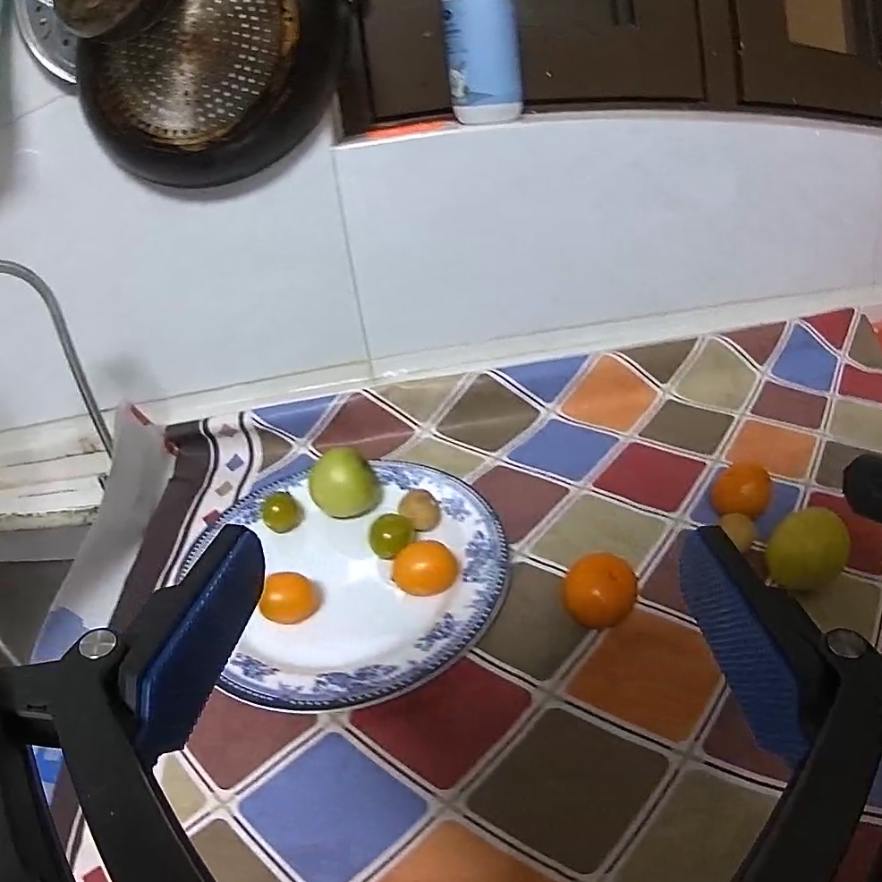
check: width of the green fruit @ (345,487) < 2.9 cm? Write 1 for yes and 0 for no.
0

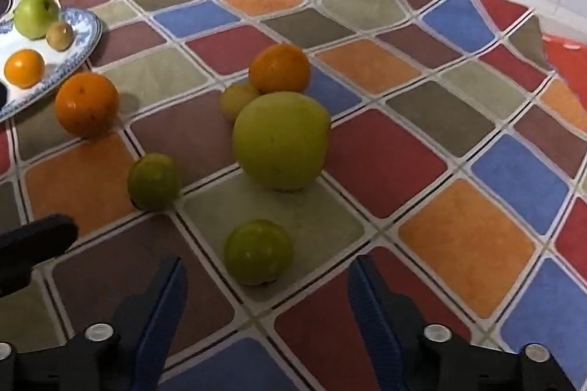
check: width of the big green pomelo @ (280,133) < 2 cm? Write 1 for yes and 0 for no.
0

